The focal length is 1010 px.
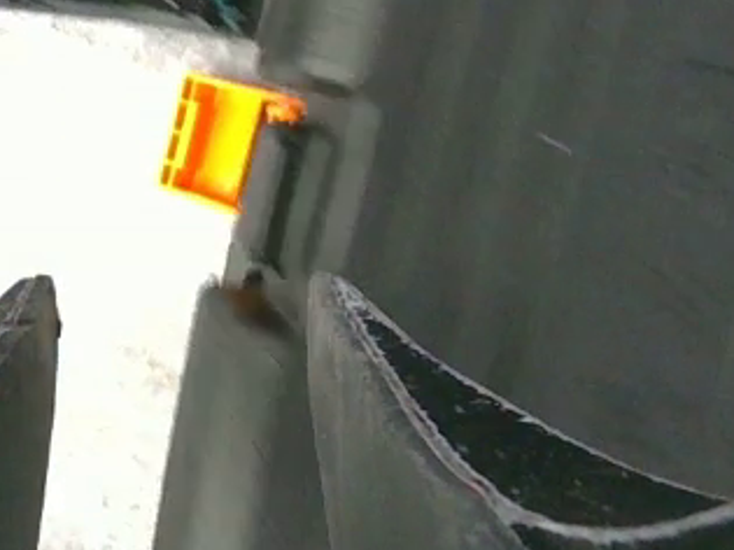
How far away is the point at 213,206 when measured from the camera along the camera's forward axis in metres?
0.29

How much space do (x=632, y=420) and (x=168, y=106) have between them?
15.4 centimetres

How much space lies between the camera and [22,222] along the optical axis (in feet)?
1.02

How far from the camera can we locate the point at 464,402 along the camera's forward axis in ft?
0.33

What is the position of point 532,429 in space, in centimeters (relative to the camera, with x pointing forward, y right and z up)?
(9.5, 1.4, -1.4)

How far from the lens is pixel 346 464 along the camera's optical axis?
11.2cm

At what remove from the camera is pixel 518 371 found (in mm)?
252

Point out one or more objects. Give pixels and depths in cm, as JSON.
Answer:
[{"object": "orange latch", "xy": [222, 143], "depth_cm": 29.0}]

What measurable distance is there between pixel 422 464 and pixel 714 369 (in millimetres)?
181

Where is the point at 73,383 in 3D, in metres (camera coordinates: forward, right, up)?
(0.312, -0.093, -0.035)

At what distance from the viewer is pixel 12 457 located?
10.4 centimetres

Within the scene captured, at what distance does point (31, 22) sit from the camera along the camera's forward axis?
0.30 m

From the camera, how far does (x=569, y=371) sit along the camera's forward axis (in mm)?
252

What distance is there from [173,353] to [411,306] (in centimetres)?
9.2
